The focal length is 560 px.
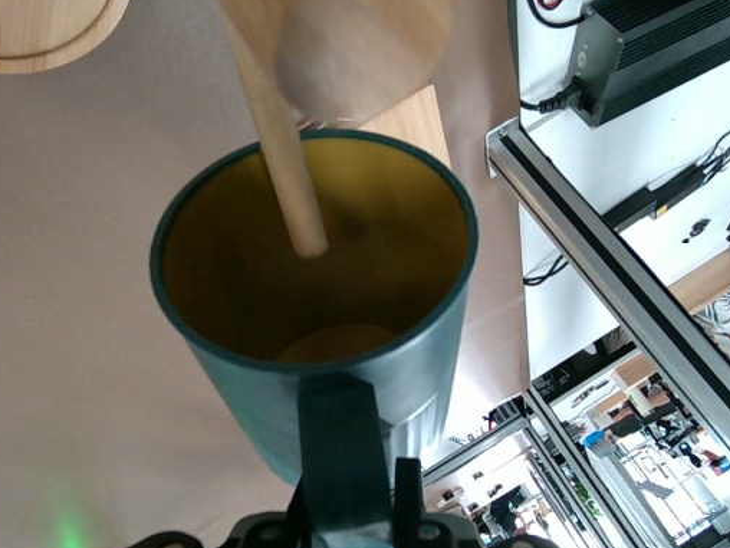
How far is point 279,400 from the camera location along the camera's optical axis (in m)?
0.124

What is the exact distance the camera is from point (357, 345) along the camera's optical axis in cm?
20.7

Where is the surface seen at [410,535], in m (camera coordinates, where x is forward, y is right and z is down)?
(0.114, 0.010, 0.055)

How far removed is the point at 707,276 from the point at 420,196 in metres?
1.785

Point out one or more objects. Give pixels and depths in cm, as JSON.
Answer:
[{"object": "peg", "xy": [282, 137], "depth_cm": 13.4}]

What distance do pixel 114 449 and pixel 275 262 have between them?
68.3 cm

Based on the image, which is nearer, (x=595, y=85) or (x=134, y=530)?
(x=595, y=85)

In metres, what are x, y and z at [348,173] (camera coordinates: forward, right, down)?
(0.160, -0.005, -0.028)

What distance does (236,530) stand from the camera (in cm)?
12.3

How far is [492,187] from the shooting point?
26.85 inches

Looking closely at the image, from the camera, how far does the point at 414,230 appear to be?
16.3 centimetres

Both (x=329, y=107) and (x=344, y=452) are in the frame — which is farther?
(x=329, y=107)

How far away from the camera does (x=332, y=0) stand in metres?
0.118

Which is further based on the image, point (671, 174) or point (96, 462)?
point (671, 174)

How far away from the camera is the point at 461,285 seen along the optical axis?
0.127 metres

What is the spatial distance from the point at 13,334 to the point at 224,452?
503mm

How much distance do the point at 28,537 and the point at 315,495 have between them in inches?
36.54

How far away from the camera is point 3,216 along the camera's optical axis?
404 mm
